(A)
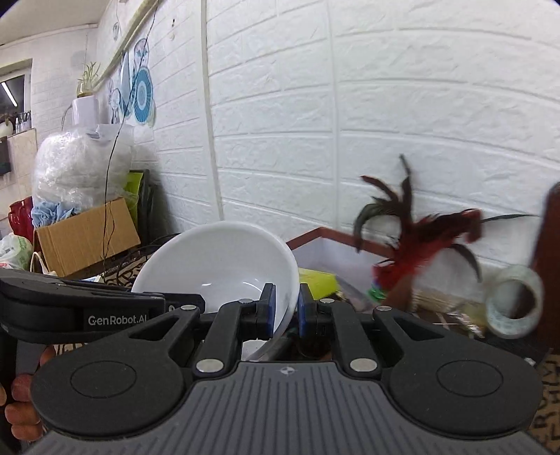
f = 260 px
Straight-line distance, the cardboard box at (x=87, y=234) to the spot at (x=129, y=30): 80.8 centimeters.
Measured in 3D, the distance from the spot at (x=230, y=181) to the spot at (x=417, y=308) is 46.7 centimeters.
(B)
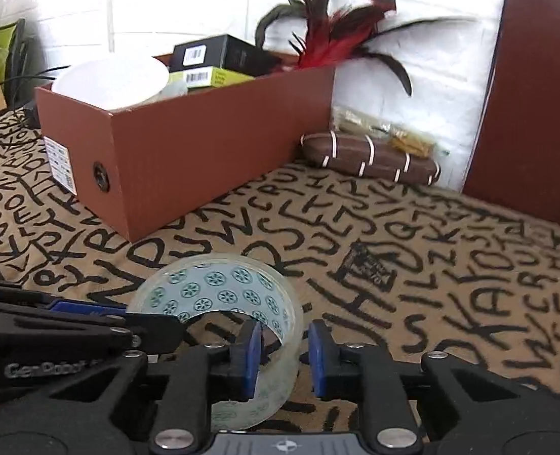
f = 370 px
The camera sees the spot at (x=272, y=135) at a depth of 37.1 centimeters.
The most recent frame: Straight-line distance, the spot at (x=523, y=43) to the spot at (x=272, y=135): 28.0 centimeters.
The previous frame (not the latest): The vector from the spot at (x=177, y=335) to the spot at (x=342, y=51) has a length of 40.4 centimeters.
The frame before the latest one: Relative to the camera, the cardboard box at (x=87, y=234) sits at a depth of 61.1 centimeters.
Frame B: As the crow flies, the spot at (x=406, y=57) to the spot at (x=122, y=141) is 31.6 centimeters.
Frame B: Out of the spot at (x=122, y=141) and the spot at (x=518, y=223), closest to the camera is the spot at (x=122, y=141).
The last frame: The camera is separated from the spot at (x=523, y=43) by 28.8 centimeters.
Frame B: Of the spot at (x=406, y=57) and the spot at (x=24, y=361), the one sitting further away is the spot at (x=406, y=57).
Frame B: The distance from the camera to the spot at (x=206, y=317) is 22.8 centimeters.
